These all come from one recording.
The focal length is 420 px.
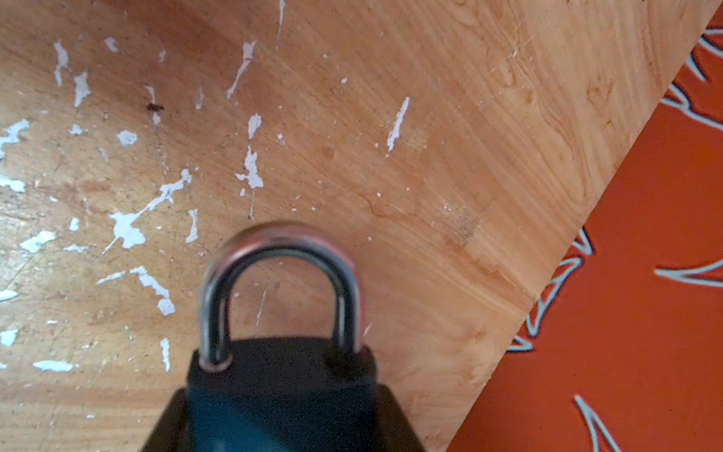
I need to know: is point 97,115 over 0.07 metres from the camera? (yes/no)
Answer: yes
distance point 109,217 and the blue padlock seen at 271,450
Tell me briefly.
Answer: Looks like 0.102 metres.
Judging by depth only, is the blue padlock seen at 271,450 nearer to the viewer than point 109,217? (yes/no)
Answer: yes
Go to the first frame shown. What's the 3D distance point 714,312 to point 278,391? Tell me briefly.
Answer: The distance is about 0.596 metres.
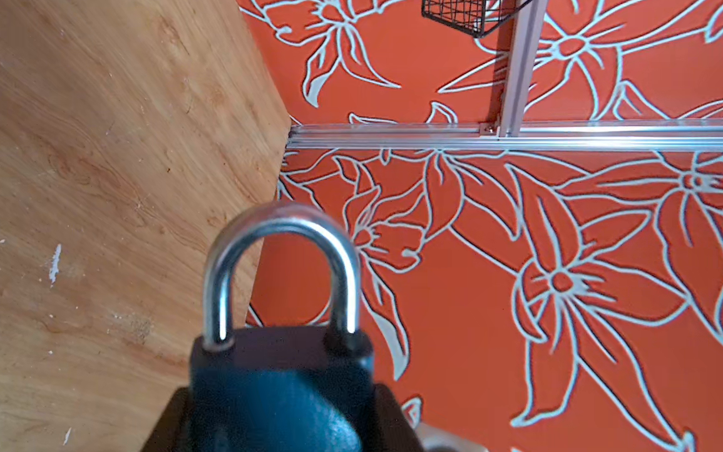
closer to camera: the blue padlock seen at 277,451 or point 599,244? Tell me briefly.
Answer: The blue padlock seen at 277,451, by the look of it.
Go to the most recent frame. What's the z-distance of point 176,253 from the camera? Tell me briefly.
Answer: Close to 0.472 metres.
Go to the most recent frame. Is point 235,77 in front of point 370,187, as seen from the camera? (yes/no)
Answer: yes
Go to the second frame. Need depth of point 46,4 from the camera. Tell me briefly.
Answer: Depth: 0.271 metres.
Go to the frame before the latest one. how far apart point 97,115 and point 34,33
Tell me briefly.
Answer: It's about 0.029 metres.
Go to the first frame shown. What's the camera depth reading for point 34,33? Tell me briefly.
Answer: Close to 0.099 metres.
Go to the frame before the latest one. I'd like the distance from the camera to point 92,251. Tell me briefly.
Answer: About 0.142 metres.
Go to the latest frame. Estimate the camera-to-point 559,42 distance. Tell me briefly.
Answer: The camera is 0.625 metres from point 559,42.
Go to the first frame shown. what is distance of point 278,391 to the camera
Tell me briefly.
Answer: That's 0.081 metres.
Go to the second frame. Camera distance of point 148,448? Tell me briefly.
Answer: Point 148,448 sits about 0.072 metres away.
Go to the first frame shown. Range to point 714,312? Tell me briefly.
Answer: I'd say 0.543 metres.
